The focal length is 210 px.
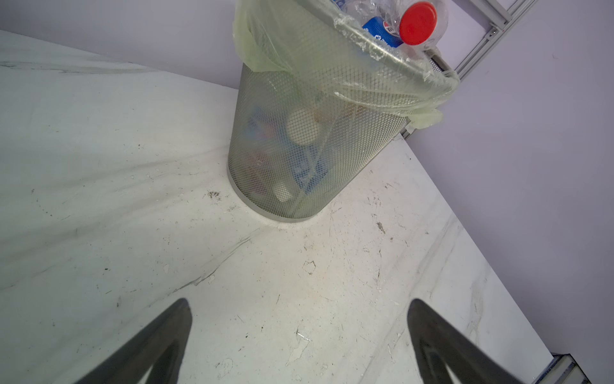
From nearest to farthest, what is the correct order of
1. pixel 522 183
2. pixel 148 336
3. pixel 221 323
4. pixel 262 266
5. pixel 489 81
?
1. pixel 148 336
2. pixel 221 323
3. pixel 262 266
4. pixel 522 183
5. pixel 489 81

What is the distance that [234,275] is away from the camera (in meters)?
0.301

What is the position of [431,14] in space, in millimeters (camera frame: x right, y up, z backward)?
(118, 149, -197)

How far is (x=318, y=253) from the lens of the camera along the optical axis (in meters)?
0.379

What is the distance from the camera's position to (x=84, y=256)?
0.246 m

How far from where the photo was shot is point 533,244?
56.9 centimetres

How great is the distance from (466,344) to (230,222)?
0.320m

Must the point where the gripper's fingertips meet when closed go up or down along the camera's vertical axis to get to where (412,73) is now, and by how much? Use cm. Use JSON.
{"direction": "up", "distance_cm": 13.8}

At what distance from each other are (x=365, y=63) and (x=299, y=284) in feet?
0.943

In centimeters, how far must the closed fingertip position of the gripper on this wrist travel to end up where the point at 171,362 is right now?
5.2

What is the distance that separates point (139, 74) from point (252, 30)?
37.2 centimetres

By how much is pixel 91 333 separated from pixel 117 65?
454 millimetres

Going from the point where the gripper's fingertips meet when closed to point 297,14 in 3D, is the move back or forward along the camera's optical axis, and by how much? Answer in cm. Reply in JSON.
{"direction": "forward", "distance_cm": 7.1}

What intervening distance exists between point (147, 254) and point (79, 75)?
345 millimetres

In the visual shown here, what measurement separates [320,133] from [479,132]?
0.707 m

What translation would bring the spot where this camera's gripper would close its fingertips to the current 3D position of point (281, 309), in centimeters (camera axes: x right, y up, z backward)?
(-2.8, -10.8, -20.6)

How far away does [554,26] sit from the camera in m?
0.546

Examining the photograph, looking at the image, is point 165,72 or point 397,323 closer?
point 397,323

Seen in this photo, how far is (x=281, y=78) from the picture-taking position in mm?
214

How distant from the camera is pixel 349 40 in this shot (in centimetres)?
16.1

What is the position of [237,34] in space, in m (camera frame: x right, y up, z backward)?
(-0.072, 0.160, -0.240)

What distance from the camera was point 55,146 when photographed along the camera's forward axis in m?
0.299

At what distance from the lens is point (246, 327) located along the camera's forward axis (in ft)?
0.895

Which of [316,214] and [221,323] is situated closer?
[221,323]

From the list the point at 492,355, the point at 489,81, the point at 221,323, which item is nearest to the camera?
the point at 221,323

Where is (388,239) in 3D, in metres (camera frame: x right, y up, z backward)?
(0.189, -0.103, -0.475)

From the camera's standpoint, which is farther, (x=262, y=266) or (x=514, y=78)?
(x=514, y=78)
